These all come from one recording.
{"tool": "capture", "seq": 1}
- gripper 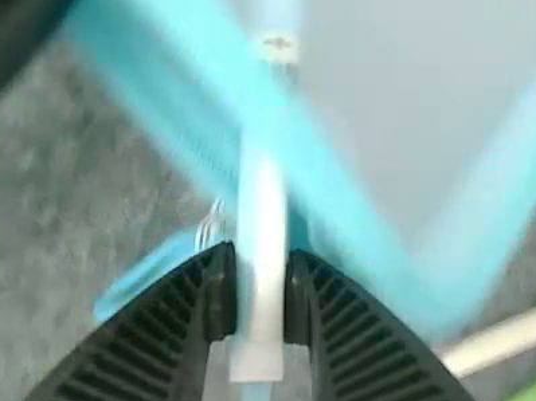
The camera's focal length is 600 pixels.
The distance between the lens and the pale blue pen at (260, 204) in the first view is 12.7 centimeters.
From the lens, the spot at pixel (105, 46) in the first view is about 12.3 centimeters away.
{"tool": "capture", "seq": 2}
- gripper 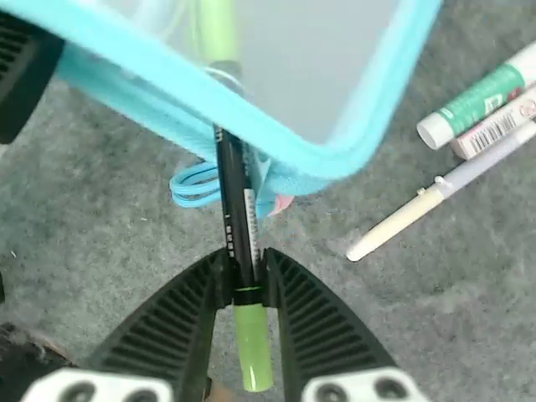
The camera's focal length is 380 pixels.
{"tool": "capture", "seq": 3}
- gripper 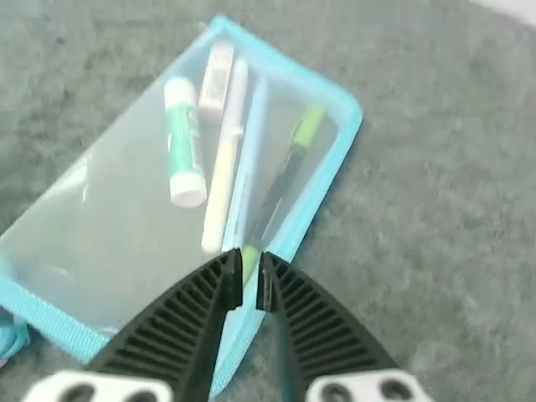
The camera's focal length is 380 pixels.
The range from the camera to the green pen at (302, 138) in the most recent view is 26.0 centimeters.
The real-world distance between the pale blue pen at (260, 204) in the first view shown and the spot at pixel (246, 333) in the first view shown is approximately 2.7 centimeters.
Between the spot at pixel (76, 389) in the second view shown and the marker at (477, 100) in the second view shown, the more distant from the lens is the marker at (477, 100) in the second view shown.
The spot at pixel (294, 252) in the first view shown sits 13.3 centimeters from the camera.
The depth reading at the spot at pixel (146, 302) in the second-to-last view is 9.9 centimeters.
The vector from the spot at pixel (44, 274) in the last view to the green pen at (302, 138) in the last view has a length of 17.2 centimeters.
